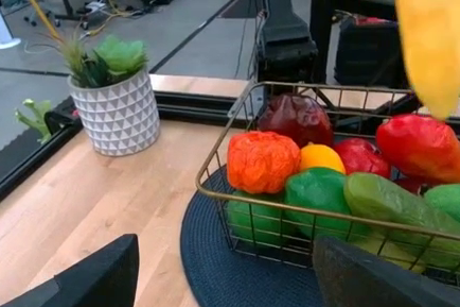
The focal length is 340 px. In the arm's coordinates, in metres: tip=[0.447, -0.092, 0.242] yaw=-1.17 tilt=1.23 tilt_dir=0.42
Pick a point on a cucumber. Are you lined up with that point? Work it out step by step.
Cucumber: pixel (379, 201)
Going straight down, the gripper lands: below the image
Gap right in the image: about 0.125 m
Gap up in the image: about 0.126 m
Image right, in the arm's axes = (cos(yaw), sin(yaw)) = (cos(-1.17), sin(-1.17)) = (0.390, -0.921)
Image up, in the arm's axes = (-sin(yaw), cos(yaw)) = (0.921, 0.390)
Move = gap right * image right + gap up * image up = 0.125 * (0.390, -0.921) + 0.126 * (0.921, 0.390) = (0.165, -0.066) m
New position = tip + move = (0.447, -0.092) + (0.165, -0.066) = (0.612, -0.158) m
Distance to move = sqrt(0.165^2 + (-0.066)^2) = 0.178 m
Lined up (within 0.02 m)? 0.178 >= 0.02, so no
